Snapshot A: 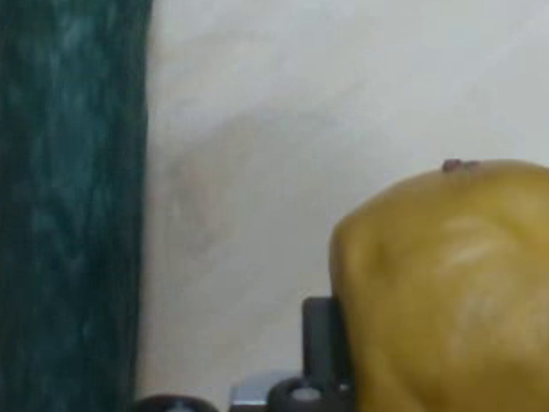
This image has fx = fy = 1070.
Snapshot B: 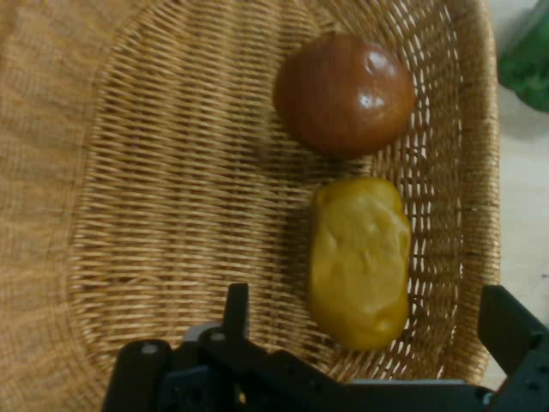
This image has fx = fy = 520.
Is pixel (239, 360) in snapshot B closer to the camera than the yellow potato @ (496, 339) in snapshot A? Yep
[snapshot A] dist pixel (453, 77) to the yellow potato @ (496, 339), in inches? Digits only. 5.5
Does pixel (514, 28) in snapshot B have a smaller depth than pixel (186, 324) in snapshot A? Nope
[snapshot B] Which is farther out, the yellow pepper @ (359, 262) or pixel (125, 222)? pixel (125, 222)
